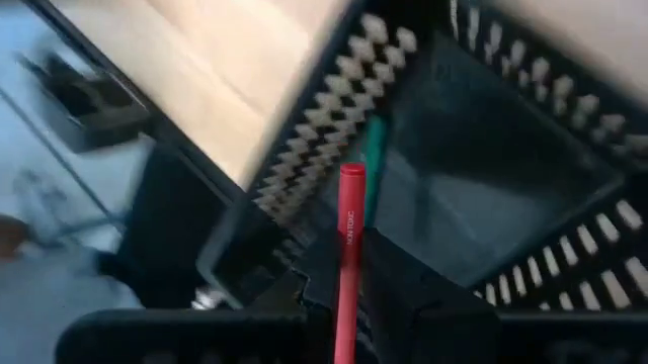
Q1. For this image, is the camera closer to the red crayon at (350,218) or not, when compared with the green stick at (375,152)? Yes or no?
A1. Yes

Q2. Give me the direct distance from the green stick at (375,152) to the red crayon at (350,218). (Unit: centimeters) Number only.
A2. 5.5

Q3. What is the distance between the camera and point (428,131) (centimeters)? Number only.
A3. 13.8

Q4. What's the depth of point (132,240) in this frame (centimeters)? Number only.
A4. 30.3

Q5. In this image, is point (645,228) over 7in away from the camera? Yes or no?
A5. No

